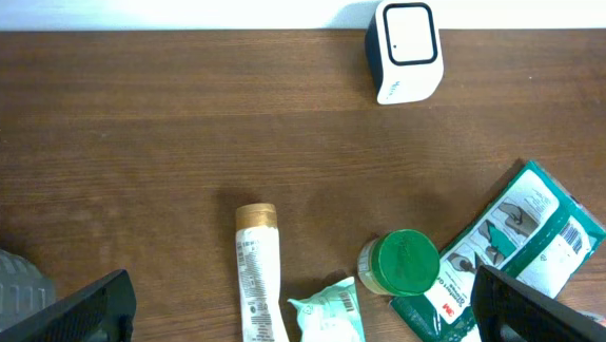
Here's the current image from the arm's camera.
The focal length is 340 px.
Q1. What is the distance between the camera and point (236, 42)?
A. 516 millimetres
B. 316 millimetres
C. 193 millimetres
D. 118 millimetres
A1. A

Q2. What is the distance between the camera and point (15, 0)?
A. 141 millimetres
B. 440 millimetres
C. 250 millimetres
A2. B

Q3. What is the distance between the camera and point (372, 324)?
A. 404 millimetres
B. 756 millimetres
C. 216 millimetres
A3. A

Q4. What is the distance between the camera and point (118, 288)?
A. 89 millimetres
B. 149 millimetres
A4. A

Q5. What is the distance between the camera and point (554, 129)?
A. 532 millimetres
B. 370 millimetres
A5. A

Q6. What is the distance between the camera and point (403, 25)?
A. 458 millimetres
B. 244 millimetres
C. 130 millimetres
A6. A

